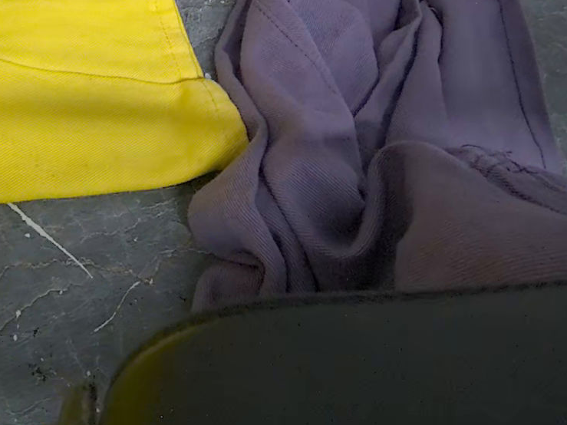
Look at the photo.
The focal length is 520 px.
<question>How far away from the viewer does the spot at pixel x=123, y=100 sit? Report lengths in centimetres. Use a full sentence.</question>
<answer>The distance from the camera to the spot at pixel x=123, y=100 is 28 cm.</answer>
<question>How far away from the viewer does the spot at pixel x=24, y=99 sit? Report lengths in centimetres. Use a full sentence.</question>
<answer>The distance from the camera to the spot at pixel x=24, y=99 is 25 cm.</answer>
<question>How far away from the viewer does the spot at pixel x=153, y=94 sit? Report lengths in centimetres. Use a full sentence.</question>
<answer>The distance from the camera to the spot at pixel x=153, y=94 is 29 cm.</answer>
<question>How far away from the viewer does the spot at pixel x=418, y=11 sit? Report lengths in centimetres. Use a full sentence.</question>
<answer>The distance from the camera to the spot at pixel x=418, y=11 is 41 cm.</answer>
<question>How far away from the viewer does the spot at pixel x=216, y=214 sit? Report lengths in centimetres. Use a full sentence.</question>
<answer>The distance from the camera to the spot at pixel x=216, y=214 is 26 cm.</answer>
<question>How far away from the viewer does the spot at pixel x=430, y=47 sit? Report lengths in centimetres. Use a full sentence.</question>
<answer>The distance from the camera to the spot at pixel x=430, y=47 is 39 cm.</answer>
